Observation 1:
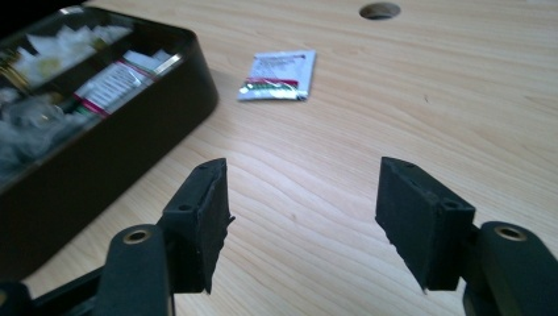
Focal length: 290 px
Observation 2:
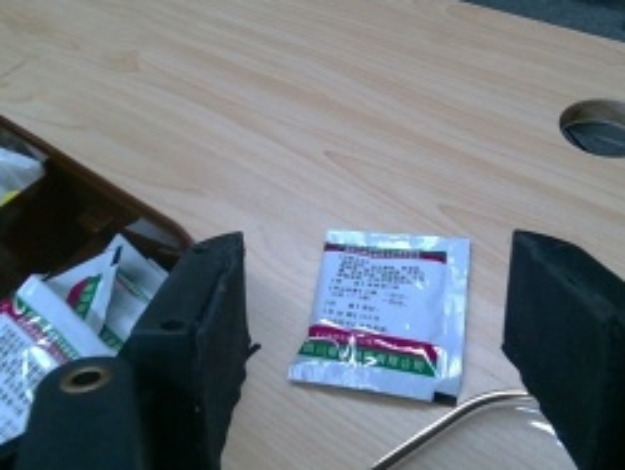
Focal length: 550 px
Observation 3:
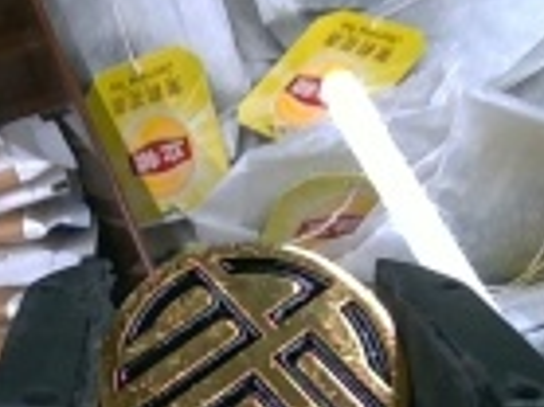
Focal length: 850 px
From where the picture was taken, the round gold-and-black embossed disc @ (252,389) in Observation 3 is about 8.5 cm away.
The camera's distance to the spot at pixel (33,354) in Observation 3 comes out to 7.7 cm.
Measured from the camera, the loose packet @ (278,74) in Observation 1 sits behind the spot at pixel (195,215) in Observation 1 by 22.8 cm.
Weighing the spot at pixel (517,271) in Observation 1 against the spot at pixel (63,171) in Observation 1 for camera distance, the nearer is the spot at pixel (517,271) in Observation 1.
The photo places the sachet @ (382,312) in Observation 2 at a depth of 23.8 cm.
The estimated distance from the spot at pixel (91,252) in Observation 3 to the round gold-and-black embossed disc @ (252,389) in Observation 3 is 7.7 cm.
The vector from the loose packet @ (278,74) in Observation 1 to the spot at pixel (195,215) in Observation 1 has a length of 25.0 cm.
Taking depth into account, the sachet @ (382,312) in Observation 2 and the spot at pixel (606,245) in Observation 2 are 11.2 cm apart.
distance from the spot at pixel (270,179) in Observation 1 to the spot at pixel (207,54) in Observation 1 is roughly 21.6 cm
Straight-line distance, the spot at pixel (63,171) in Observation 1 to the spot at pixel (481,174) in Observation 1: 28.2 cm.
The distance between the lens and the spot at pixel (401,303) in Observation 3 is 9.1 cm.
